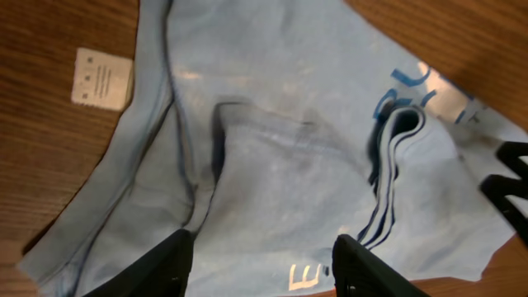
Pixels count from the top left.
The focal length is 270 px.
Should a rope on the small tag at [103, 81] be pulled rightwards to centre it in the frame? Yes
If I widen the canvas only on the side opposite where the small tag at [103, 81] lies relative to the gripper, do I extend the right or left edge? Right
